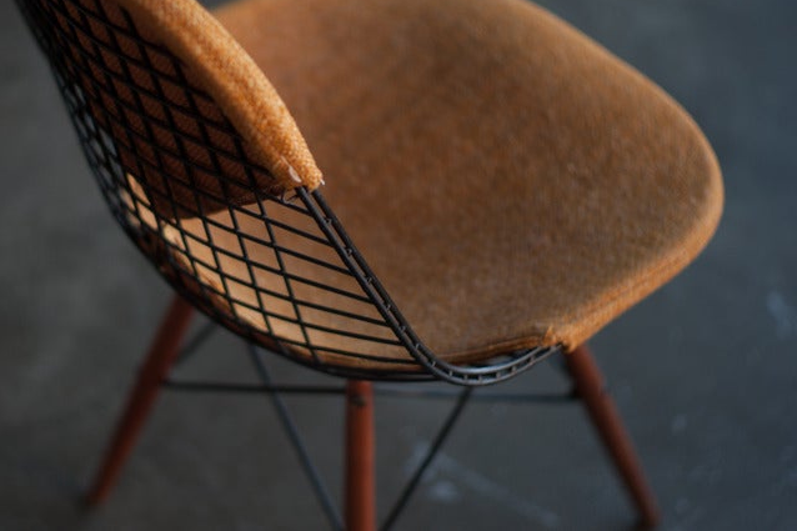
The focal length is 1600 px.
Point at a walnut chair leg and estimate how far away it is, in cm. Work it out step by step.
Location: (143, 395)
Endpoints: (95, 502), (185, 300)
Apparent size = √((185 - 95)² + (502 - 300)²) = 221 px
Physical size ≈ 20.3 cm
Distance from the camera = focal length × physical size / apparent size = 1600 × 20.3 / 221 = 147.0 cm
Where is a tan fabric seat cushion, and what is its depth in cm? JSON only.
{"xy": [484, 151], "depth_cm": 129.5}
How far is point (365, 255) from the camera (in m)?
1.265
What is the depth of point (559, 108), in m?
1.288
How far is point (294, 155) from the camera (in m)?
0.987
